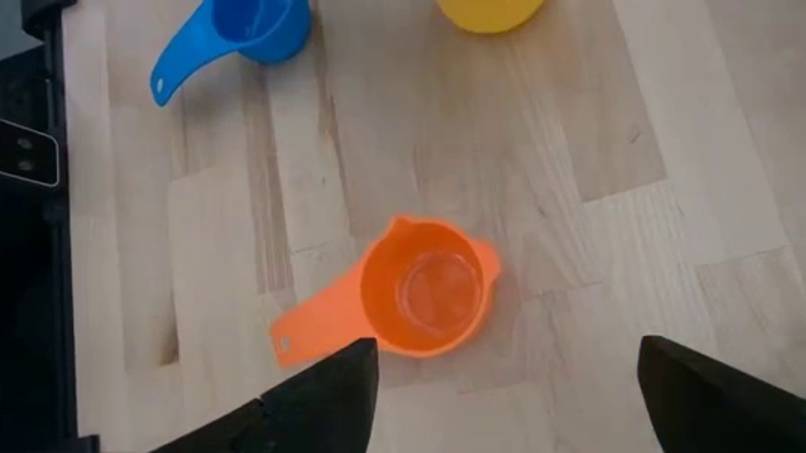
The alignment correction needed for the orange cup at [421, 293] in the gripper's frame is 0.035 metres left and 0.057 metres down.
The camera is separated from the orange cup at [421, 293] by 0.288 metres.
